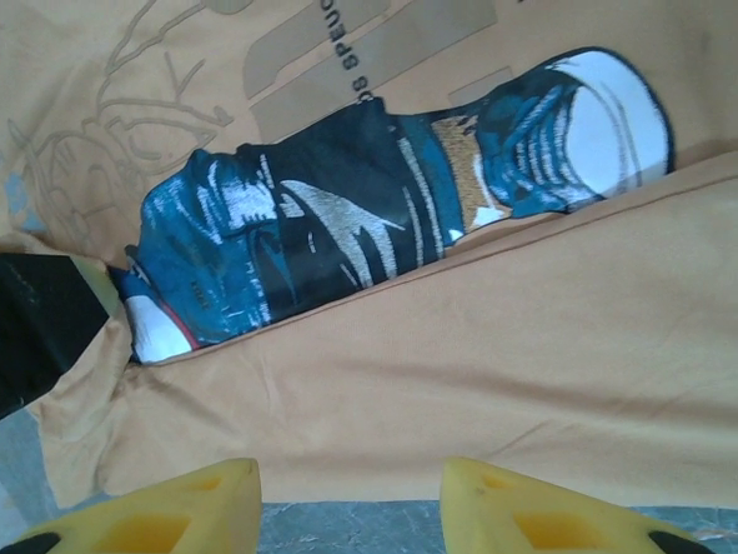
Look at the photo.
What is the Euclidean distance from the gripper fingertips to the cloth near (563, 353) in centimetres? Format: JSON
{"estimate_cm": 10.9}
